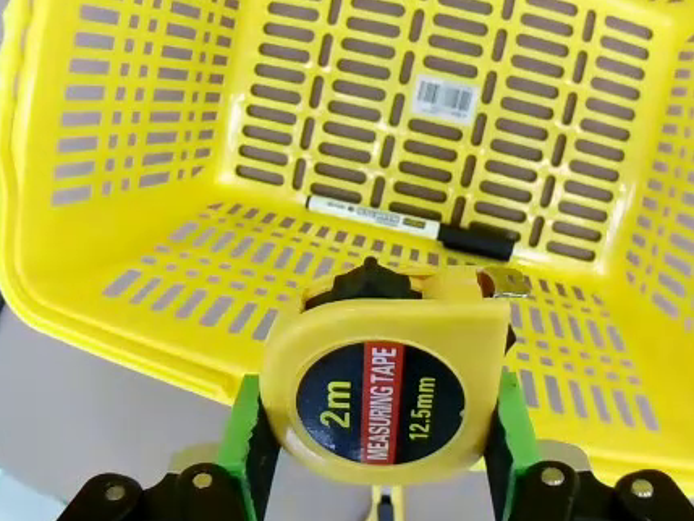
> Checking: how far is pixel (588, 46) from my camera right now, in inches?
That's 13.1 inches.
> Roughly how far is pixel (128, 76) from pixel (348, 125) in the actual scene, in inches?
Looks like 5.9 inches.
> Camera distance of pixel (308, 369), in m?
Maybe 0.119 meters.
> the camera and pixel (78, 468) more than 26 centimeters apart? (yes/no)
Yes.
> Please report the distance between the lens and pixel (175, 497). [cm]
10.0 centimeters or so.
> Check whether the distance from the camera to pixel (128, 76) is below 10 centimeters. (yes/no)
No.
